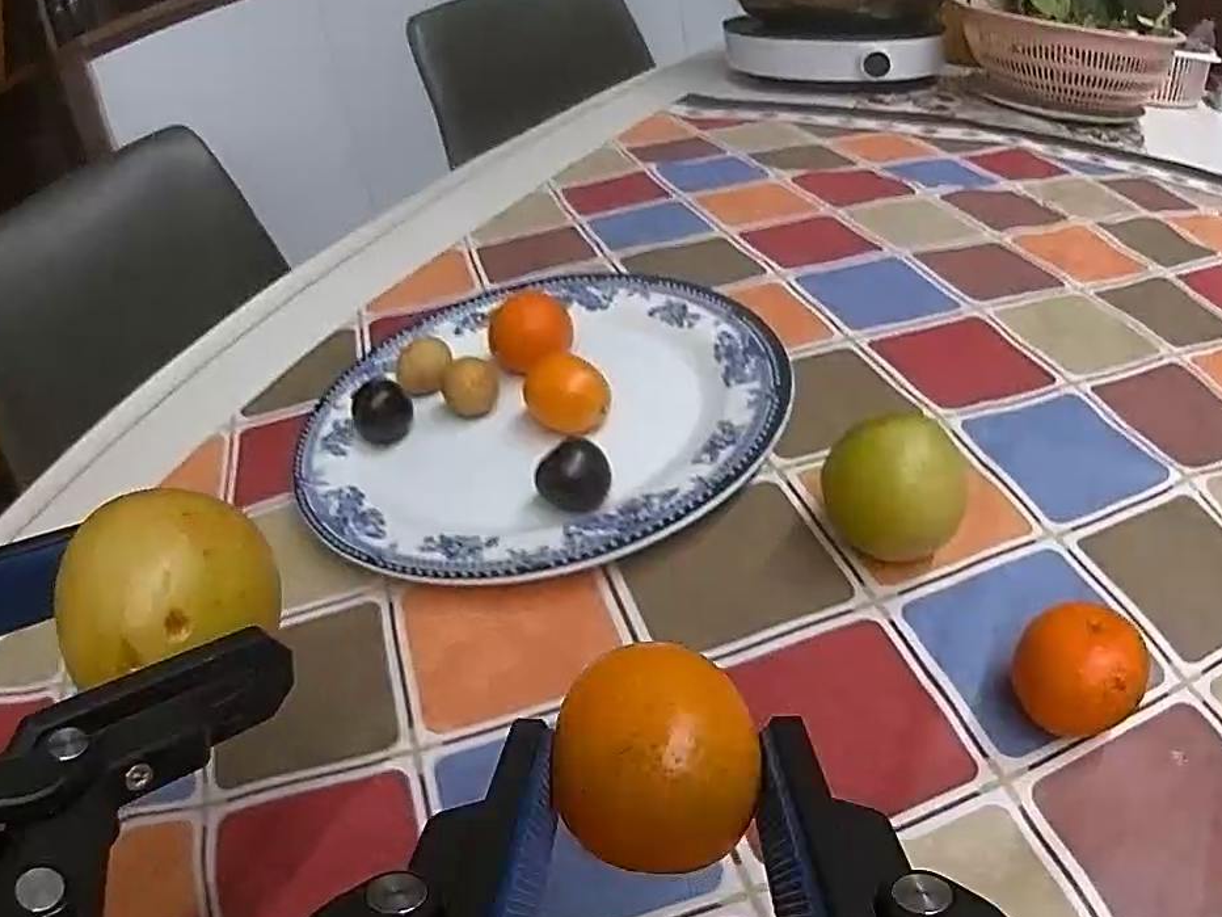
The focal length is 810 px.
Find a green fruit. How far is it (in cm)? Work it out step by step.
Position in the image: (894, 471)
Opposite edges: (883, 416), (907, 561)
Size in pixels = √((907 − 883)² + (561 − 416)²) = 147 px
Real size ≈ 4.6 cm
Distance = focal length × real size / size in pixels = 810 × 4.6 / 147 = 25.3 cm
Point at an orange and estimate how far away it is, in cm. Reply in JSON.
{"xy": [654, 761], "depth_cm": 10.4}
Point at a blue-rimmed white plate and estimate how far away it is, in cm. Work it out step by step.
Position in the image: (443, 501)
Opposite edges: (295, 482), (791, 374)
Size in pixels = √((791 − 295)² + (482 − 374)²) = 508 px
Real size ≈ 21.3 cm
Distance = focal length × real size / size in pixels = 810 × 21.3 / 508 = 34.0 cm
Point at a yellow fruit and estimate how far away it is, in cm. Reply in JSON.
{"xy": [167, 572], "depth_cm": 12.2}
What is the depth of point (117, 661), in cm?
11.7
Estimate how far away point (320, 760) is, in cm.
23.2
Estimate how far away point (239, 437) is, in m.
0.373
